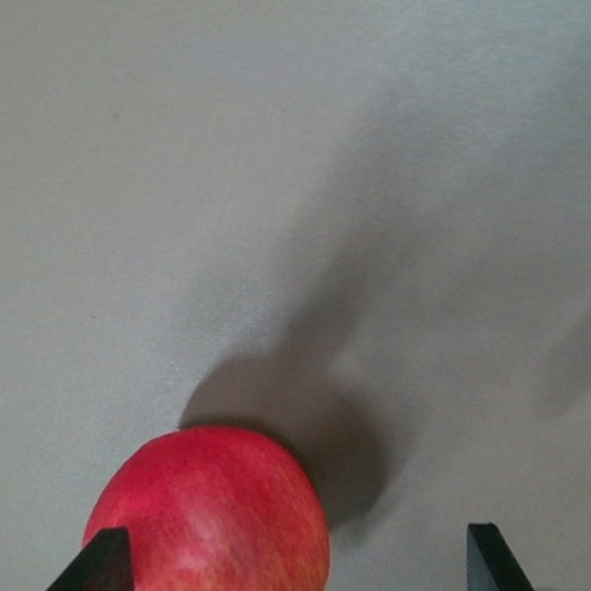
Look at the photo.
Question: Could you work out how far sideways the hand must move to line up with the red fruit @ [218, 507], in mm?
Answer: 21 to the left

